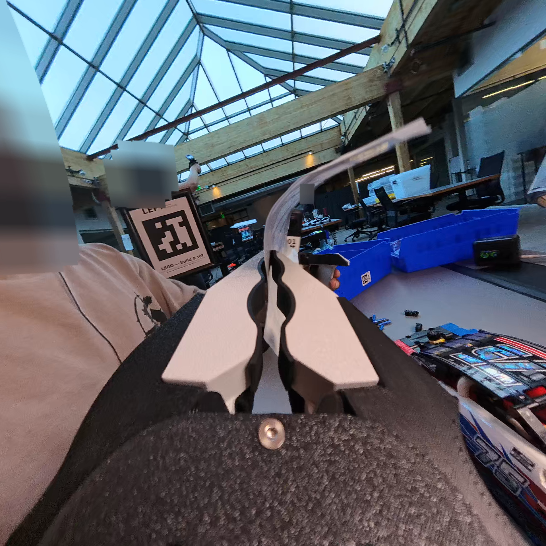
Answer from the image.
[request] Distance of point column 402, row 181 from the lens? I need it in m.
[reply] 4.06 m.
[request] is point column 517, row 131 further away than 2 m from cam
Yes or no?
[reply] Yes
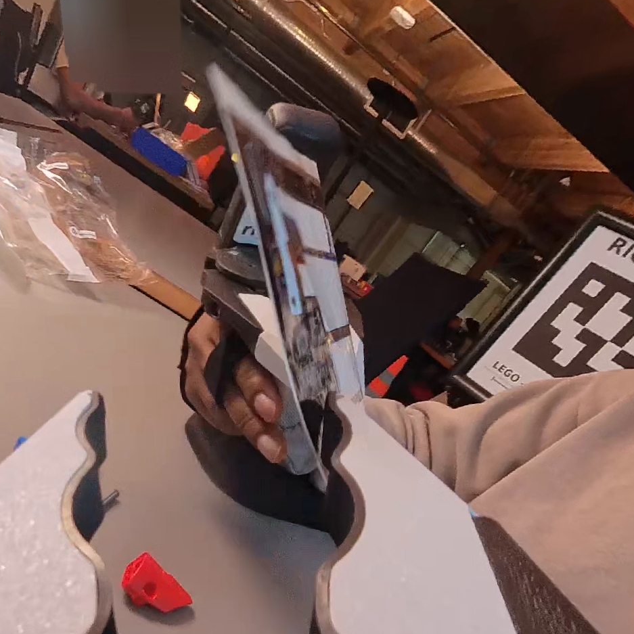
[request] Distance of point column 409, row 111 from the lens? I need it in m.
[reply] 4.22 m.
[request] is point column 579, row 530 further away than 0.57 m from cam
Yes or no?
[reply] No
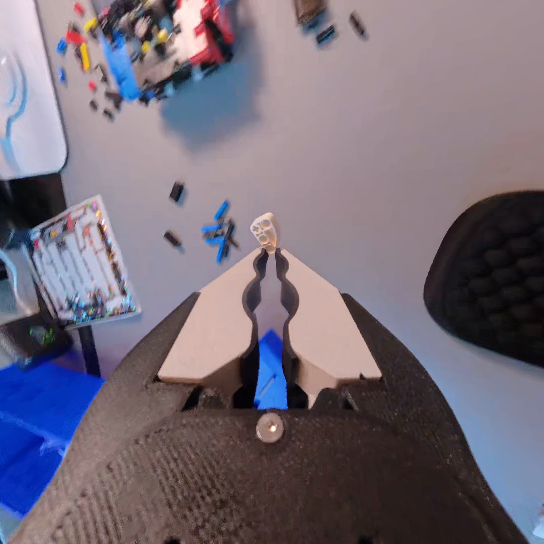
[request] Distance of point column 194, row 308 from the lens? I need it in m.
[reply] 0.09 m.
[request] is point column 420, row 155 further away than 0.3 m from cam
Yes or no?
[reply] No
